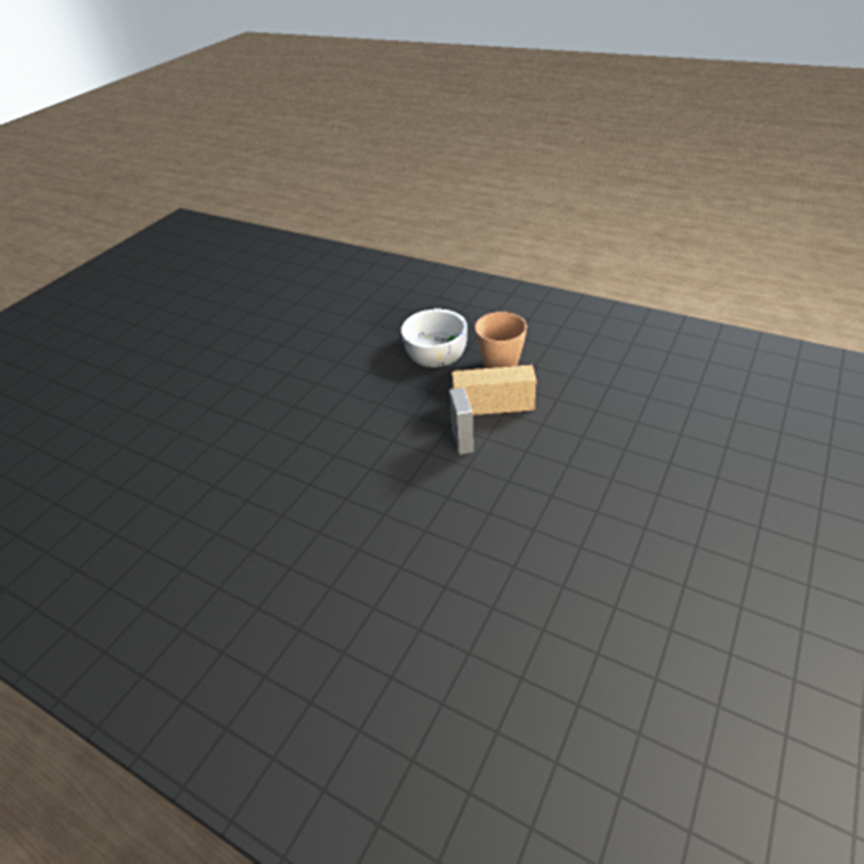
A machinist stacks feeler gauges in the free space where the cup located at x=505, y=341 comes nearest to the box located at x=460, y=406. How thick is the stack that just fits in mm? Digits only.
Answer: 105
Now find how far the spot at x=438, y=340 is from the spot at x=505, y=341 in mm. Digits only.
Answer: 157
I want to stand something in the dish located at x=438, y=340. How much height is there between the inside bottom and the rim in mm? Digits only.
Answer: 37
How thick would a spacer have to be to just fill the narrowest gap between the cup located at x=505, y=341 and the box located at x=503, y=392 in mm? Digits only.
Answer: 35
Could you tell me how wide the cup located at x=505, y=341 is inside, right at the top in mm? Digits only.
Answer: 70
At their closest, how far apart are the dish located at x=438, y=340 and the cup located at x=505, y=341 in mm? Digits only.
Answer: 27
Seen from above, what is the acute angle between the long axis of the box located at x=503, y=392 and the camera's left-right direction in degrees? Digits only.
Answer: 3
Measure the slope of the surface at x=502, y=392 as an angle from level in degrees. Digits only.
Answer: 90
